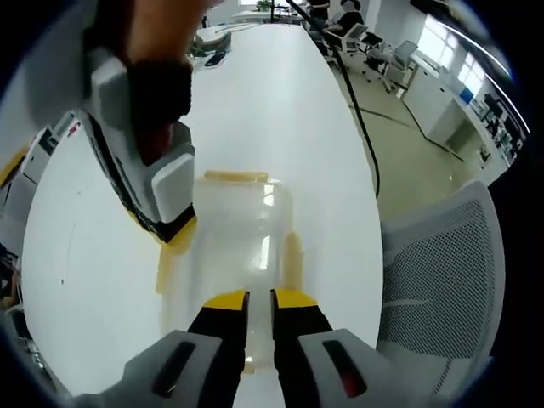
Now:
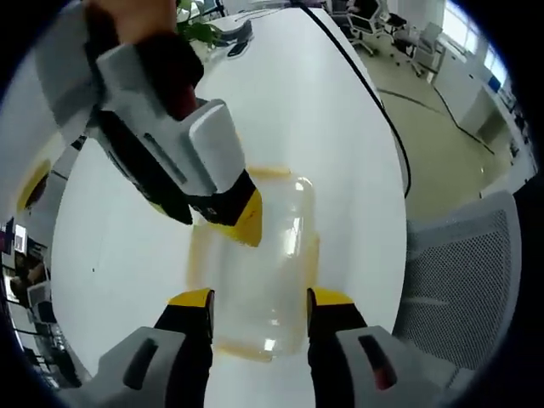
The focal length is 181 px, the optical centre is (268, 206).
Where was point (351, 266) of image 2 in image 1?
[330, 266]
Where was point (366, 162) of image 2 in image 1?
[339, 168]
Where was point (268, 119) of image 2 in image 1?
[243, 126]
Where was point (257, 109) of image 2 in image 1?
[233, 116]
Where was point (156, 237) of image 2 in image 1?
[128, 243]
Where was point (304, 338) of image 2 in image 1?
hidden
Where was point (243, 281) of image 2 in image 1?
[221, 287]
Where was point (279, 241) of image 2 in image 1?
[256, 244]
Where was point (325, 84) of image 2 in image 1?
[299, 95]
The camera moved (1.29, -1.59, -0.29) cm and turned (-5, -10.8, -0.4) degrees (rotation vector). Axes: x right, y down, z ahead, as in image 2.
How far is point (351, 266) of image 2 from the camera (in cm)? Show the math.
In image 1: (330, 266)
Lens distortion: too large to triangulate
Depth by eye ≈ 19.6 cm
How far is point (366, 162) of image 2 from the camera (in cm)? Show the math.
In image 1: (339, 168)
Lens distortion: too large to triangulate
Depth by eye ≈ 23.4 cm
